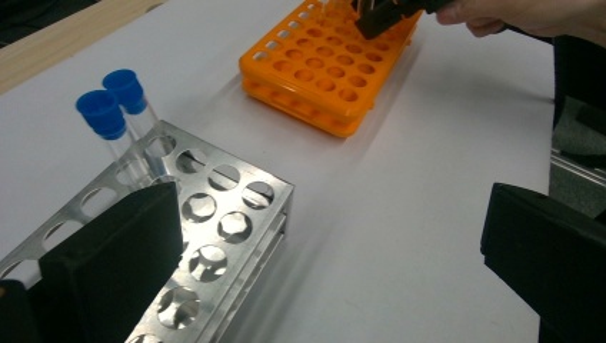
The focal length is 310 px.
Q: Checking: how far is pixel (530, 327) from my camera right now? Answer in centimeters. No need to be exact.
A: Roughly 23 cm from the viewpoint.
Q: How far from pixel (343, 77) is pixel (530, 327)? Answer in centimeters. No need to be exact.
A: roughly 25 cm
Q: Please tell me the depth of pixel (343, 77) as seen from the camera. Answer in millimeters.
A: I'd estimate 287 mm.
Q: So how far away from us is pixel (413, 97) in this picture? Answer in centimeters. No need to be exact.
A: It's about 35 cm away.
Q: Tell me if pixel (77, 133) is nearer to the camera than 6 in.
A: No.
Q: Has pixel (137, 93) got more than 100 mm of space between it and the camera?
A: Yes.
